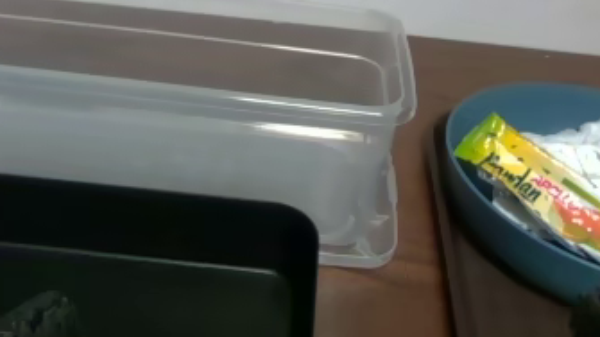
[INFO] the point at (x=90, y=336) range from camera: 28.8 cm.
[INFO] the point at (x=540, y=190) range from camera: 36.0 cm.
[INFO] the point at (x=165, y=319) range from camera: 29.8 cm.
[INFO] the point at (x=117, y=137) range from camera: 30.7 cm.
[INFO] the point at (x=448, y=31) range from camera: 60.6 cm.
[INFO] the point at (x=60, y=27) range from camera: 40.9 cm.
